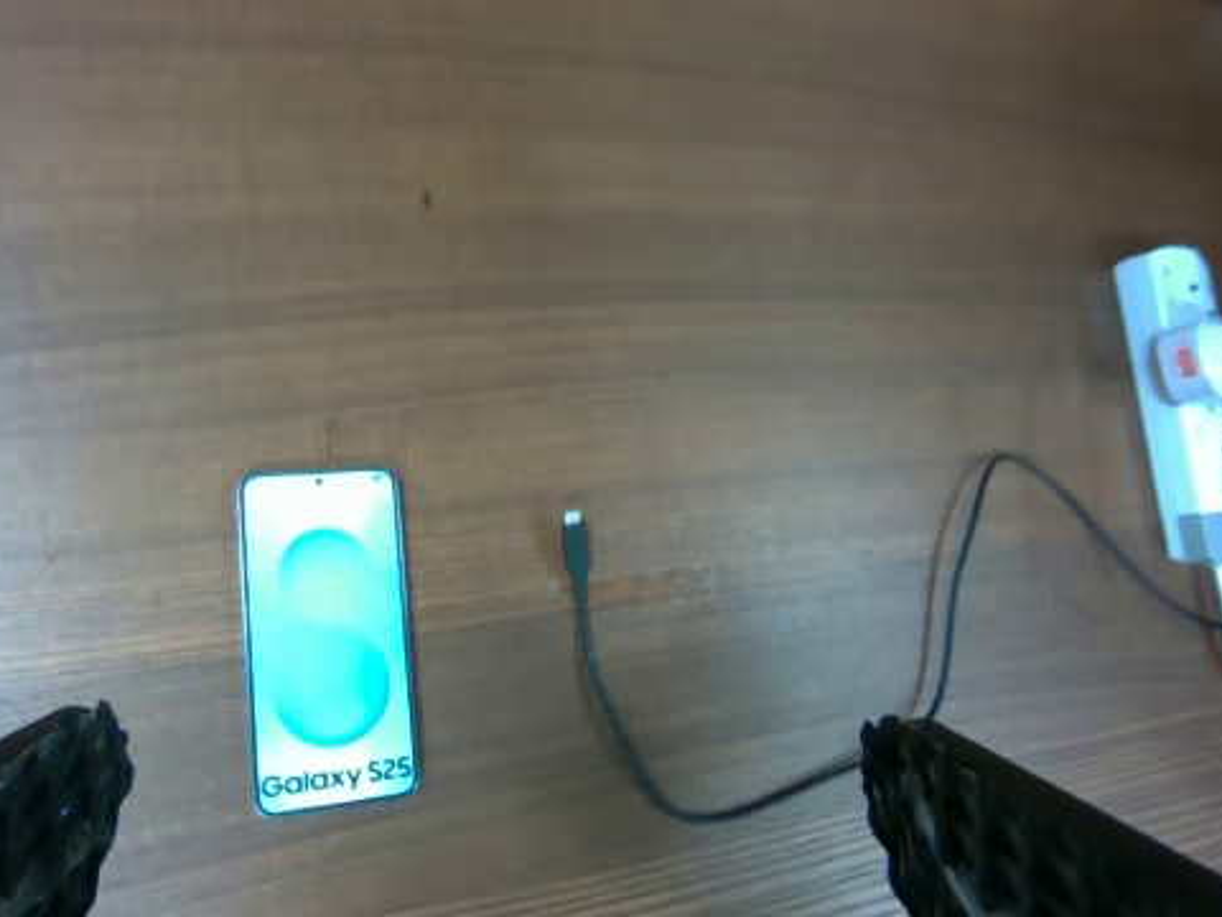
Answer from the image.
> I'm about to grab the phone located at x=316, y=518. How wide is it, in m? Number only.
0.068
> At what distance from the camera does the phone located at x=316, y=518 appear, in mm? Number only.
365
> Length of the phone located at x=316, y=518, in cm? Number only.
14.3
